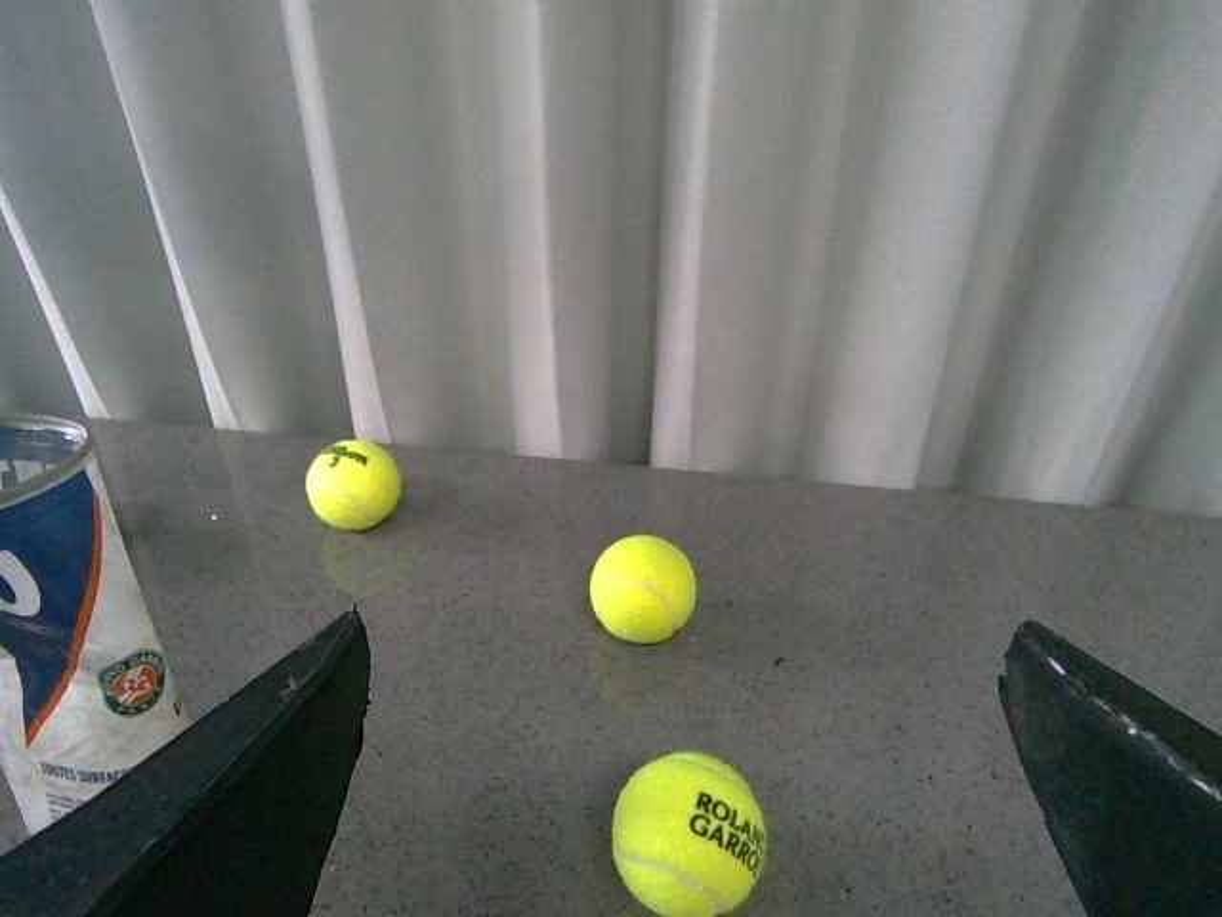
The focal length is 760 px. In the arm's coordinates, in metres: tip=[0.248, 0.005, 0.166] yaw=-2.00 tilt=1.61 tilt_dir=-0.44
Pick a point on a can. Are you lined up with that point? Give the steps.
Can: at (90, 705)
Spot straight below the gripper: below the image
Offset right in the image ~ -0.194 m
Offset up in the image ~ 0.118 m
Image right, in the arm's axes = (cos(yaw), sin(yaw)) = (cos(-2.00), sin(-2.00)) = (-0.416, -0.909)
Image up, in the arm's axes = (-sin(yaw), cos(yaw)) = (0.909, -0.416)
Move = offset right * image right + offset up * image up = -0.194 * (-0.416, -0.909) + 0.118 * (0.909, -0.416) = (0.188, 0.127) m
New position = tip + move = (0.248, 0.005) + (0.188, 0.127) = (0.436, 0.132) m
Length of the move = sqrt(0.188**2 + 0.127**2) = 0.227 m
Lined up (within 0.02 m)? 0.227 >= 0.02, so no
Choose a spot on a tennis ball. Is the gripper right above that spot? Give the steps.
Tennis ball: at (690, 839)
Spot straight below the gripper: below the image
Offset right in the image ~ 0.019 m
Offset up in the image ~ 0.121 m
Image right, in the arm's axes = (cos(yaw), sin(yaw)) = (cos(-2.00), sin(-2.00)) = (-0.416, -0.909)
Image up, in the arm's axes = (-sin(yaw), cos(yaw)) = (0.909, -0.416)
Move = offset right * image right + offset up * image up = 0.019 * (-0.416, -0.909) + 0.121 * (0.909, -0.416) = (0.102, -0.068) m
New position = tip + move = (0.248, 0.005) + (0.102, -0.068) = (0.350, -0.063) m
Length of the move = sqrt(0.102**2 + (-0.068)**2) = 0.123 m
Lined up (within 0.02 m)? 0.123 >= 0.02, so no
